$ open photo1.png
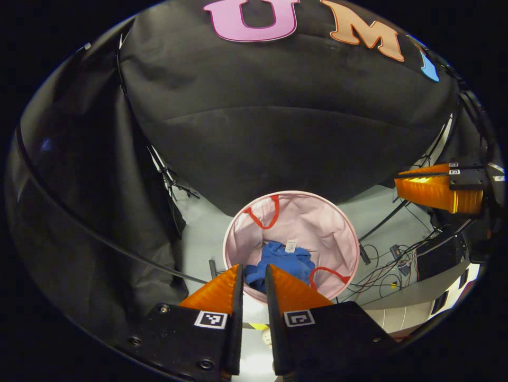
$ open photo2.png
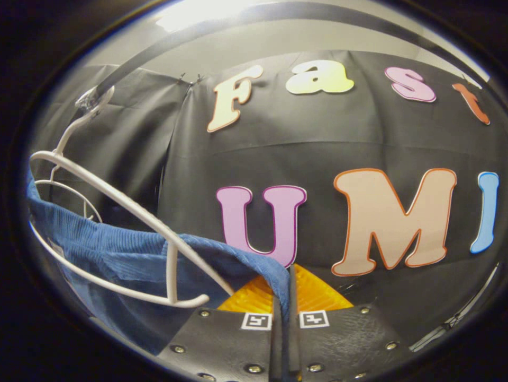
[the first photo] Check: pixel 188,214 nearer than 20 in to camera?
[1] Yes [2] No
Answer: 2
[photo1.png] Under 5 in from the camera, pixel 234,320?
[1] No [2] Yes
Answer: 2
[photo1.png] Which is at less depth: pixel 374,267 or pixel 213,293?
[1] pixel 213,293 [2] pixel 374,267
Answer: 1
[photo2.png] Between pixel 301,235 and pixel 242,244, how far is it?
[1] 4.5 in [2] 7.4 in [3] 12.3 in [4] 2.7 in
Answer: 2
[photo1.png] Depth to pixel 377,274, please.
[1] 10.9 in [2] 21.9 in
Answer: 2
